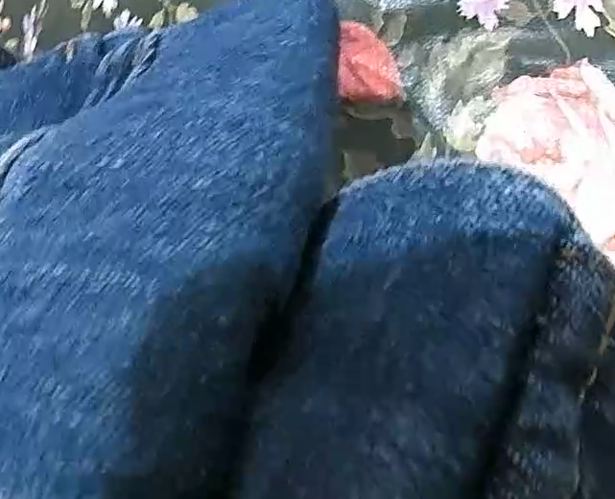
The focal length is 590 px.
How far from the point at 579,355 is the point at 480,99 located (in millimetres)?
67

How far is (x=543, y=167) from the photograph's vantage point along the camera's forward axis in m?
0.11

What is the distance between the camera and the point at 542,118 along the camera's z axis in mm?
109

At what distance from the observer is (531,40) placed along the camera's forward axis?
0.11 meters

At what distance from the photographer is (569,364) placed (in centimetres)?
6.1

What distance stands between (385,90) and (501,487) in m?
0.09

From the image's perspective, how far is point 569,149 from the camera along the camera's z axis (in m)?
0.11

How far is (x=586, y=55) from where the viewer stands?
10.6 cm

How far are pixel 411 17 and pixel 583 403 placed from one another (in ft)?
0.29

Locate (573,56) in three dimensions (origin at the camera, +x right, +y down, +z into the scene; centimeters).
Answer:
(5.4, -4.1, 10.7)

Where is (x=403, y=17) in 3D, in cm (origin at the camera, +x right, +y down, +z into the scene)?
(2.2, -5.0, 12.0)

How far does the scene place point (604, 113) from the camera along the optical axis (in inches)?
4.07

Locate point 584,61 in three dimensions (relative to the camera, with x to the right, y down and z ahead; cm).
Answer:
(5.6, -4.0, 10.6)

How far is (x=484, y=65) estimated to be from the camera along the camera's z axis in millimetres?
114

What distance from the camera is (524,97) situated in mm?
110
